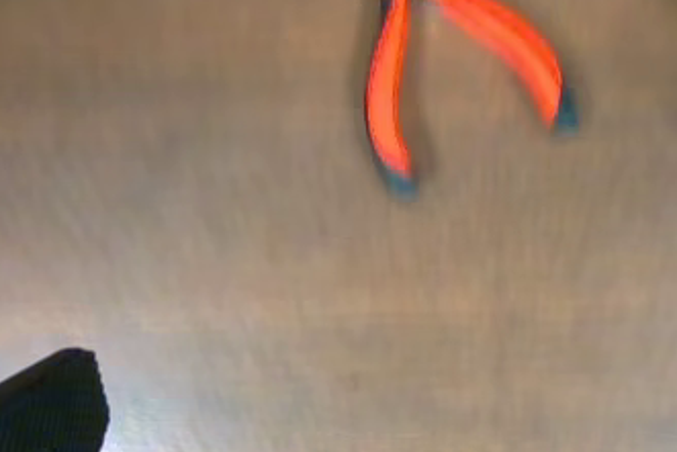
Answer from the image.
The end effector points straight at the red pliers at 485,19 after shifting 24mm right and 9mm up.
